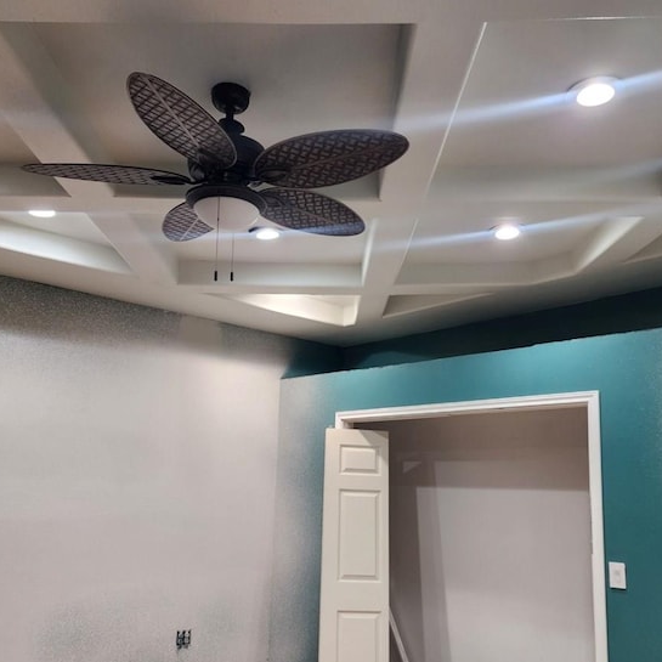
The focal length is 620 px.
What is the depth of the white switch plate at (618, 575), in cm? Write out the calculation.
Edge pixels: (616, 561), (617, 589)
Physical size ≈ 13.0 cm
Apparent size = √((617 − 616)² + (589 − 561)²) = 28 px
Distance = focal length × physical size ÷ apparent size = 620 × 13.0 ÷ 28 = 287.9 cm
